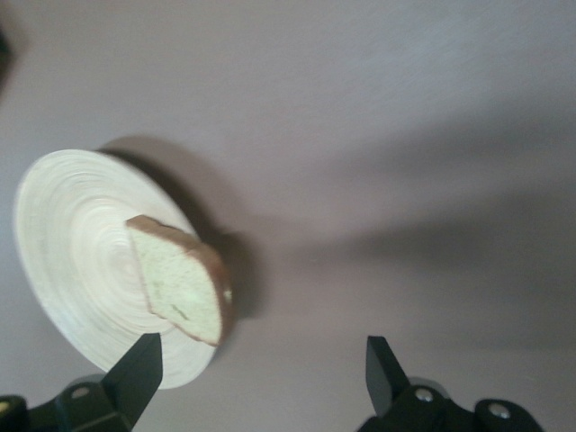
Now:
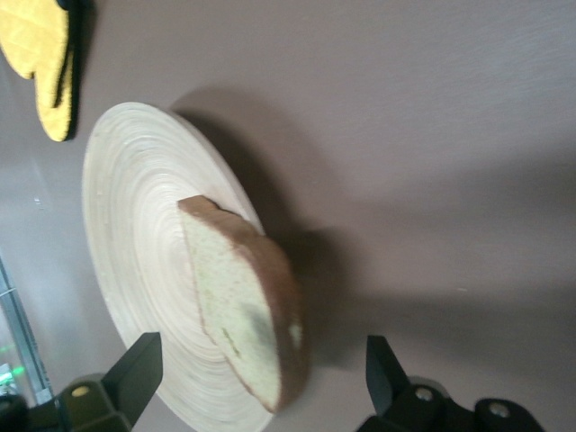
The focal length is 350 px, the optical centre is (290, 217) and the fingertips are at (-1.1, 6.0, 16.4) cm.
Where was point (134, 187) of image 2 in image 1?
[72, 209]
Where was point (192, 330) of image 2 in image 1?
[135, 316]
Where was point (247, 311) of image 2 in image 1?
[196, 288]
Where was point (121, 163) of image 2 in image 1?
[59, 190]
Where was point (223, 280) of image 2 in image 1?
[175, 272]
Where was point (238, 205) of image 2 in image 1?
[179, 223]
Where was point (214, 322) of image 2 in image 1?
[164, 302]
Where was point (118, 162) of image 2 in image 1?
[56, 190]
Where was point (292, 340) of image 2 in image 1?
[226, 299]
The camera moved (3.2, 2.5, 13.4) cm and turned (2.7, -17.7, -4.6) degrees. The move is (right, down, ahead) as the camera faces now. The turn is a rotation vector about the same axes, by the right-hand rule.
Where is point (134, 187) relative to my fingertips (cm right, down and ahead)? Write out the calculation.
Same point in image 1: (72, 209)
Lens distortion: small
With the camera's turn undone = (72, 209) rotated by (-2.7, 17.7, 4.6) degrees = (202, 214)
Disparity in x = 202 - 134 = 68 px
Pixels from centre = 202 - 290 = -88 px
Depth = (focal length × move right - pixels from centre × move ahead) / disparity = (350 × 3.2 - (-88) × 13.4) / 68 = (1120 - (-1179.2)) / 68 = 2299.2 / 68 = 33.8 cm
Right of the camera = (x - centre x) × depth / focal length = (134 - 290) × 33.8 / 350 = -15.1 cm
Down from the camera = (y - centre y) × depth / focal length = (187 - 217) × 33.8 / 350 = -2.9 cm
From the fingertips = (right, down, depth) - fingertips = (-15.1, -2.9, 33.8) - (-1.1, 6.0, 16.4) = (-14.0, -8.9, 17.4) cm
Would closing now pinch that exact spot? no
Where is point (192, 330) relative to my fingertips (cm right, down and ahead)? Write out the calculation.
Same point in image 1: (135, 316)
Lens distortion: small
With the camera's turn undone = (135, 316) rotated by (-2.7, 17.7, 4.6) degrees = (243, 317)
Disparity in x = 243 - 192 = 51 px
Pixels from centre = 243 - 290 = -47 px
Depth = (focal length × move right - pixels from centre × move ahead) / disparity = (350 × 3.2 - (-47) × 13.4) / 51 = (1120 - (-629.8)) / 51 = 1749.8 / 51 = 34.3 cm
Right of the camera ≈ -9.7 cm
Down from the camera ≈ 11.2 cm
From the fingertips = (right, down, depth) - fingertips = (-9.7, 11.2, 34.3) - (-1.1, 6.0, 16.4) = (-8.6, 5.2, 17.9) cm
Would closing now pinch that exact spot? no
